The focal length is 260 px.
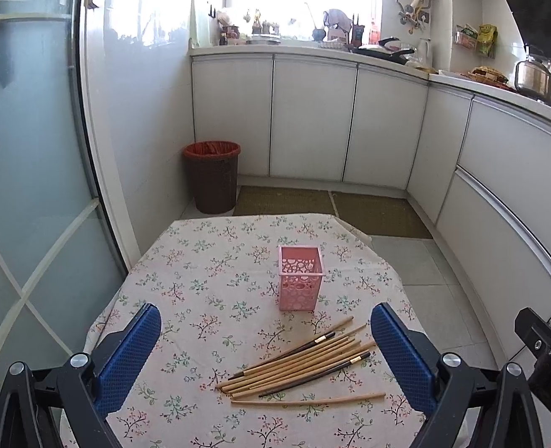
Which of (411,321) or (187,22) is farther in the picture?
(187,22)

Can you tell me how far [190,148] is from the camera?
114.0 centimetres

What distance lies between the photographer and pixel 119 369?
0.224 feet

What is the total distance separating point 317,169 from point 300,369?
3.734 ft

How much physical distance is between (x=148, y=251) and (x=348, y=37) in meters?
1.635

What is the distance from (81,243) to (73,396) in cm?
44.8

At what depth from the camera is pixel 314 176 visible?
4.548 ft

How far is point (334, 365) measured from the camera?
1.202 feet

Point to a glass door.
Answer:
(16, 170)

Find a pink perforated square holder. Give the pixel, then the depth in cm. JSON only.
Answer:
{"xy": [300, 278], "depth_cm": 41.8}

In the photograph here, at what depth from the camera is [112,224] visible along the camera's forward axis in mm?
468

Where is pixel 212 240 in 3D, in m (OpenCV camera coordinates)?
(-0.154, 0.041, 0.623)

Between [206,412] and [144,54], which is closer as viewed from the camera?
[206,412]

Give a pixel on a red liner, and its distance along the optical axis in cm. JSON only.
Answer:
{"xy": [212, 148], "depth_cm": 122.5}

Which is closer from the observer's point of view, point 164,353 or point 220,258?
point 164,353

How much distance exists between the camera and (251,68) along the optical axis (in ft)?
3.479

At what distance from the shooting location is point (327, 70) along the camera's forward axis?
1.054 meters

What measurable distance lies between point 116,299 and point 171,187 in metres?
0.682

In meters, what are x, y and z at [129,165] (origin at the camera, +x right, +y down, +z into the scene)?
(-0.448, -0.187, 0.697)

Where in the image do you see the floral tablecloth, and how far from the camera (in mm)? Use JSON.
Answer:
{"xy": [200, 279], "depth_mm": 516}

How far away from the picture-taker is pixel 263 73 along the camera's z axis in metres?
1.075
